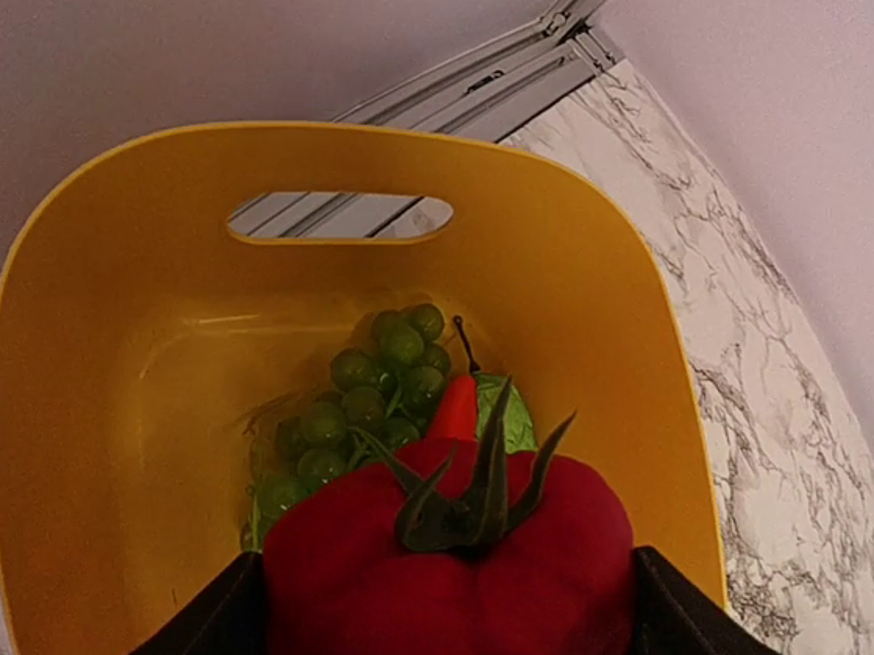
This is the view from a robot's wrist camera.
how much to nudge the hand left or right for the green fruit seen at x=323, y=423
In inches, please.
Left: 1.9 in

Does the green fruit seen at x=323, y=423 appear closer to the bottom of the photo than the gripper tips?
No

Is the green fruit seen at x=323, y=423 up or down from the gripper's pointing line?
Down

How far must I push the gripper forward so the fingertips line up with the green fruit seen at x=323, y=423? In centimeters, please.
9.9 cm

